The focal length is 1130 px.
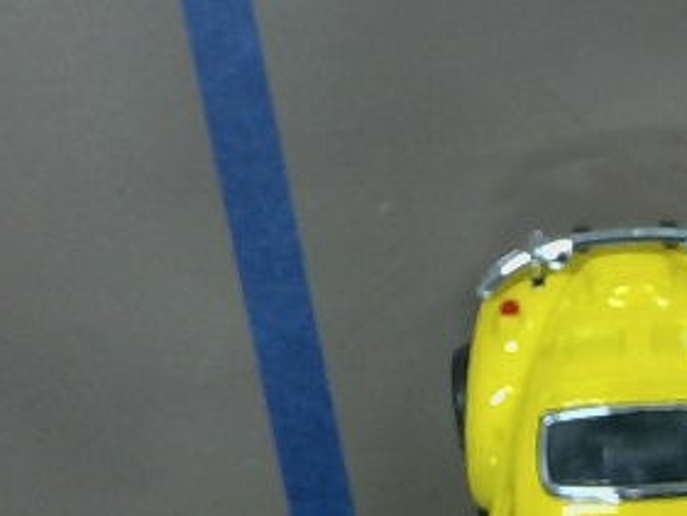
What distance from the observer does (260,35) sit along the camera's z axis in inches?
6.54

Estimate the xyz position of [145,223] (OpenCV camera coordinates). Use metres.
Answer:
(-0.029, -0.005, 0.175)

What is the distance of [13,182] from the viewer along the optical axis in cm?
17.8

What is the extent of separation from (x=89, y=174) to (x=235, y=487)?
53 mm

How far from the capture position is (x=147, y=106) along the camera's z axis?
0.563 ft

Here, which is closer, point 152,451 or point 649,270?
point 649,270

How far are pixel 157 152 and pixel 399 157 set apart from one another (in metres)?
0.036

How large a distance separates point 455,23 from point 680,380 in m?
0.061

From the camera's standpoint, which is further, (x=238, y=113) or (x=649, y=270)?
(x=238, y=113)

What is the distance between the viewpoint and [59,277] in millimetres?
180

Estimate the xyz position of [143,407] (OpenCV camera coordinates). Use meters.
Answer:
(-0.031, 0.023, 0.182)

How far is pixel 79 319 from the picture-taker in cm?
18.1

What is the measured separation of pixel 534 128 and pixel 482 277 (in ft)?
0.077

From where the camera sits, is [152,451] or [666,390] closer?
[666,390]

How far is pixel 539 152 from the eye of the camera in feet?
0.531

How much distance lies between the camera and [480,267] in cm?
16.7

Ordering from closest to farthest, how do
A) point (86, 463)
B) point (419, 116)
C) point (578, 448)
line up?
point (578, 448)
point (419, 116)
point (86, 463)

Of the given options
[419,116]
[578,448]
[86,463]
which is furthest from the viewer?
[86,463]

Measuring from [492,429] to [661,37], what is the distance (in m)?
0.060

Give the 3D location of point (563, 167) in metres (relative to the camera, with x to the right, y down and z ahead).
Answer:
(0.032, -0.013, 0.162)

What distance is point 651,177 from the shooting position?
159mm

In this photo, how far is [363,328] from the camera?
17.3 centimetres
